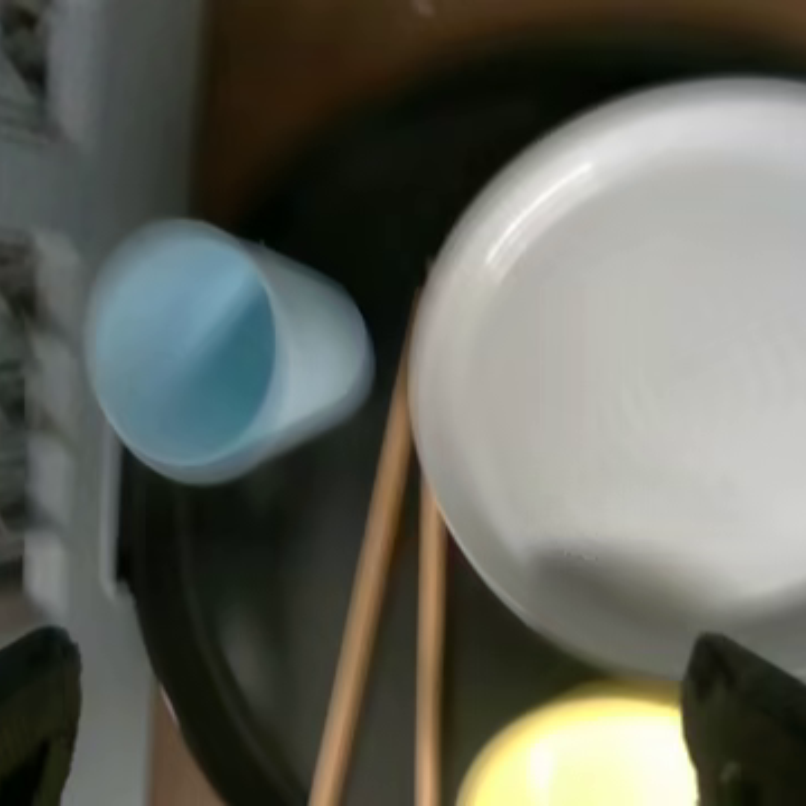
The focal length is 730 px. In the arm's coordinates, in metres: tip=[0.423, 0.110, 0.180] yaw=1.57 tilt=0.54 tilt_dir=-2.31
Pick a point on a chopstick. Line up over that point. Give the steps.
Chopstick: pixel (379, 533)
Where the gripper would land: (585, 465)
Error right in the image ≈ -0.081 m
Error up in the image ≈ -0.033 m
Image right, in the arm's axes = (cos(yaw), sin(yaw)) = (cos(1.57), sin(1.57)) = (0.001, 1.000)
Image up, in the arm's axes = (-sin(yaw), cos(yaw)) = (-1.000, 0.001)
Move = error right × image right + error up × image up = -0.081 × (0.001, 1.000) + (-0.033) × (-1.000, 0.001) = (0.033, -0.081) m
Target = tip + move = (0.423, 0.110) + (0.033, -0.081) = (0.456, 0.029) m
Length of the move = √(0.033² + (-0.081)²) = 0.087 m
Lined up already (within 0.02 m)? 0.087 ≥ 0.02, so no
